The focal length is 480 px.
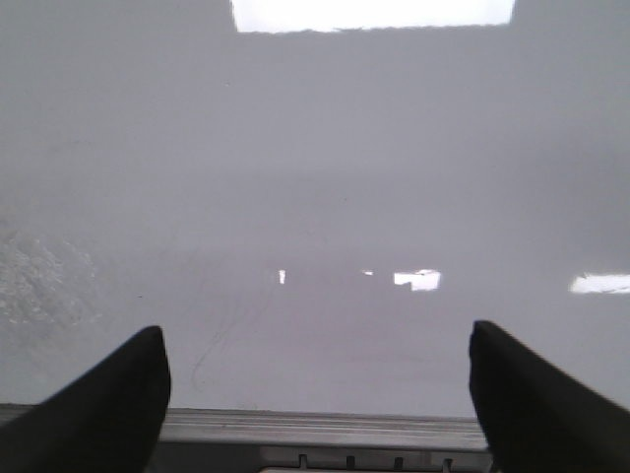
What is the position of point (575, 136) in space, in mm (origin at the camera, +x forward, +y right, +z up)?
(291, 154, 54)

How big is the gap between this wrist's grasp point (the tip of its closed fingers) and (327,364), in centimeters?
18.9

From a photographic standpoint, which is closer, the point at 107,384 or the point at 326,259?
the point at 107,384

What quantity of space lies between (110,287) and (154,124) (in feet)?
0.35

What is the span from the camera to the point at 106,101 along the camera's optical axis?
1.009 feet

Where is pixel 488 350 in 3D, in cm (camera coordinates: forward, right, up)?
(10.1, 3.5, -2.6)

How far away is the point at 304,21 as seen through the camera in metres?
0.30

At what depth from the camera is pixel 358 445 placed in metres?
0.29

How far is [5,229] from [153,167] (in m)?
0.10

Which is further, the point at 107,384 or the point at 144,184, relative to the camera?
the point at 144,184

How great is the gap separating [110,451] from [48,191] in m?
0.27

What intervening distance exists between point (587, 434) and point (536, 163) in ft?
0.82

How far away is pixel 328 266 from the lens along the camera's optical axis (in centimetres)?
29.9

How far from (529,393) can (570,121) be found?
254 mm

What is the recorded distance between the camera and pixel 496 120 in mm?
294

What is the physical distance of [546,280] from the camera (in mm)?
291

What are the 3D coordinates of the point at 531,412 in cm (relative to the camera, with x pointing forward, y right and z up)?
(8.4, 3.7, -3.2)

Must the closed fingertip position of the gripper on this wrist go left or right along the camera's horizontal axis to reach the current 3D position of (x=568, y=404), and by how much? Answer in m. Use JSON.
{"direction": "right", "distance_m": 0.040}

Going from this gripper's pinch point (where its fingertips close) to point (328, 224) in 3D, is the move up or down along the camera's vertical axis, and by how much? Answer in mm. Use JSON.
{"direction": "up", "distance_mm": 33}

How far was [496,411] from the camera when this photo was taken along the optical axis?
9.7 centimetres

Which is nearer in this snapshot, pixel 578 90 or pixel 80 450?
pixel 80 450

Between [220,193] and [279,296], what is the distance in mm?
74

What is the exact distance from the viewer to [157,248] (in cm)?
30.5

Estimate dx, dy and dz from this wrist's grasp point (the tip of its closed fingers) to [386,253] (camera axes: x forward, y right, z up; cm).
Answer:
(18.0, 4.1, 1.5)

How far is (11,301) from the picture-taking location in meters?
0.31
